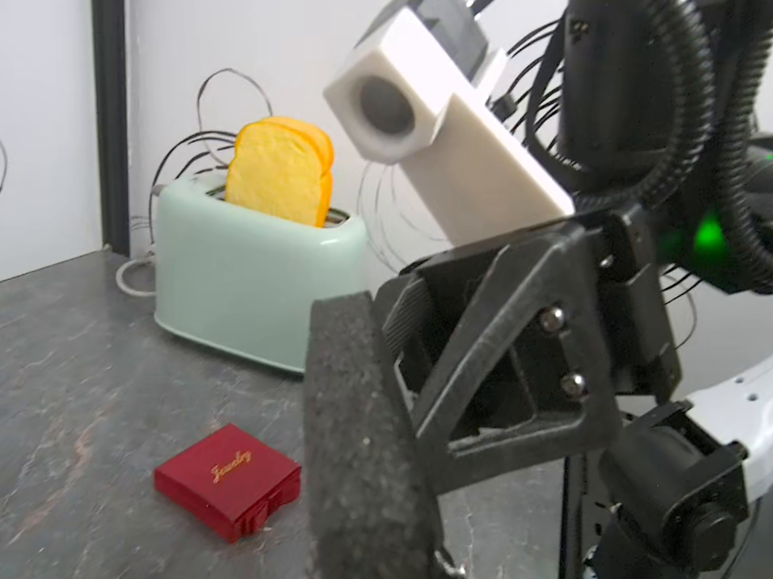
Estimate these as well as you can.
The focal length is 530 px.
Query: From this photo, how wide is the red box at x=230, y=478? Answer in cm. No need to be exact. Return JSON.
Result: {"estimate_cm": 9}
